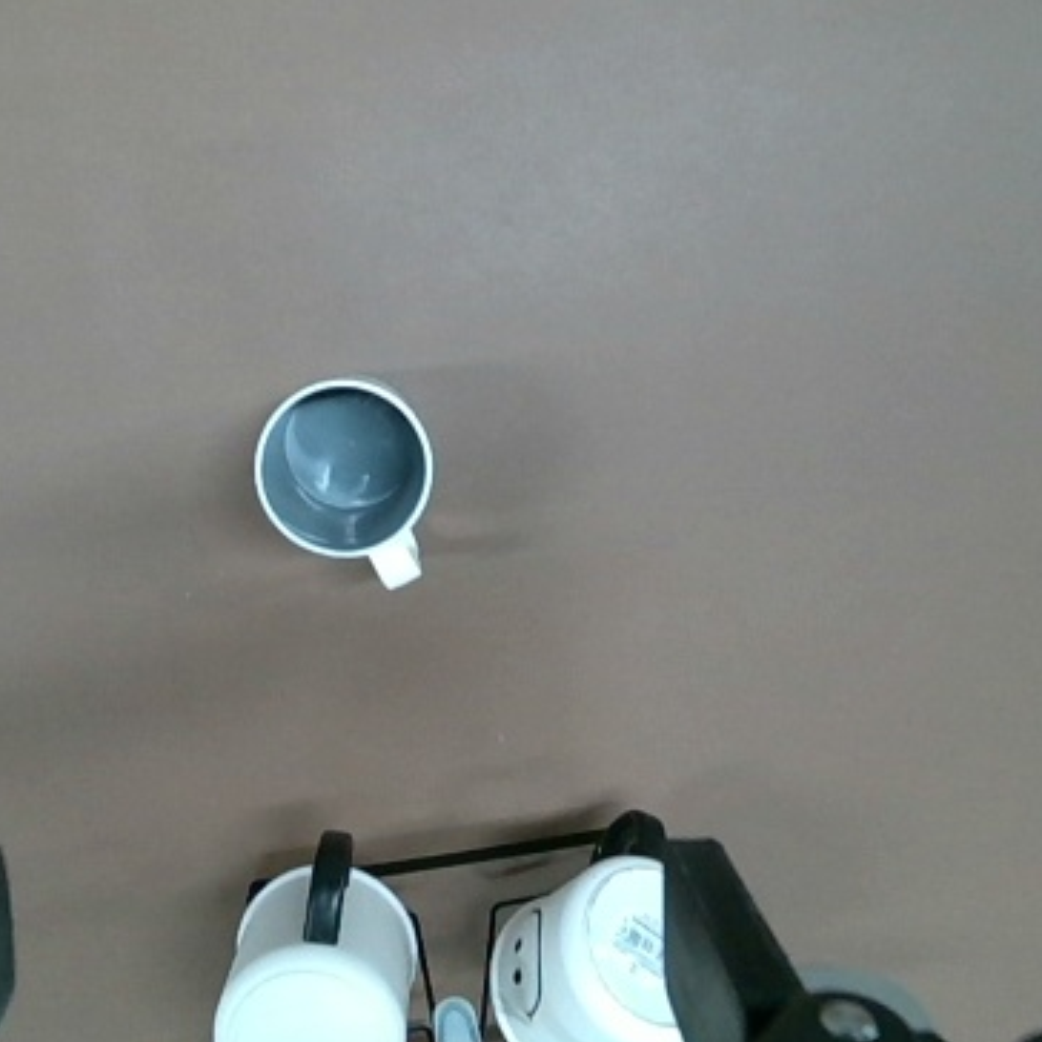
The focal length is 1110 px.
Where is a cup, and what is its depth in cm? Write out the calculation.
Location: (342, 468)
Endpoints: (332, 557), (355, 379)
Span in pixels = √((355 − 332)² + (557 − 379)²) = 179 px
Physical span ≈ 9.4 cm
Distance = focal length × physical span / span in pixels = 1110 × 9.4 / 179 = 58.3 cm
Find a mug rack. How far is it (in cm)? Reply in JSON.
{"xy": [502, 854], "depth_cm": 63.0}
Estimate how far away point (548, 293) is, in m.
0.590
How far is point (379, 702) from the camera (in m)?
0.620
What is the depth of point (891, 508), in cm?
60.4
